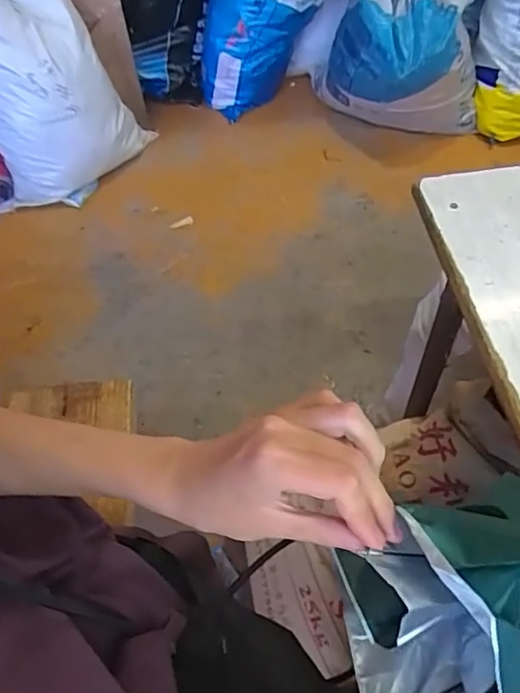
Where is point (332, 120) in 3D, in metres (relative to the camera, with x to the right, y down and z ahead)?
(0.263, -0.814, 1.997)

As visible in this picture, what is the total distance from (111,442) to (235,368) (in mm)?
1061

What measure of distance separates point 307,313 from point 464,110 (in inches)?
37.01

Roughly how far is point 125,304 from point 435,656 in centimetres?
132.5

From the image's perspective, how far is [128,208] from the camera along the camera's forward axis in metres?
1.792

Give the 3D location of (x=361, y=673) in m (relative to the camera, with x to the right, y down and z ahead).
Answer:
(0.062, 0.199, 0.341)

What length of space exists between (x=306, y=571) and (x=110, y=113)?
1.426 m

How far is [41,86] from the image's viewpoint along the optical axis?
157.2 centimetres

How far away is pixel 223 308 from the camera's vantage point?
1.503 metres

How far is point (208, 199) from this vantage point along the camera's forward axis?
1833 millimetres

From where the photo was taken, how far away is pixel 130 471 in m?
0.332

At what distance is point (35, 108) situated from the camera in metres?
1.590

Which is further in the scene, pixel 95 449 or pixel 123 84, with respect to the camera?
pixel 123 84

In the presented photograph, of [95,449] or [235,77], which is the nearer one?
[95,449]

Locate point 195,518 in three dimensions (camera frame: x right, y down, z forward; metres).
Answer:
(-0.036, 0.097, 0.318)

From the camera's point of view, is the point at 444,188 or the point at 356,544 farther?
the point at 444,188

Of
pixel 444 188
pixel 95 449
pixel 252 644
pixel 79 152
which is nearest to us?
pixel 95 449

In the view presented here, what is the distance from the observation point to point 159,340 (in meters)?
1.482

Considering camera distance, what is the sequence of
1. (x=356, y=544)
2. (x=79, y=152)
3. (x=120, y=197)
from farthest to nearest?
(x=120, y=197)
(x=79, y=152)
(x=356, y=544)

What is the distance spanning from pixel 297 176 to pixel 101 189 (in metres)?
0.651

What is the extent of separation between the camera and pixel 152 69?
2047mm

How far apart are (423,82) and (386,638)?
1684mm

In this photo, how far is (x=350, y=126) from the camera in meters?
1.975
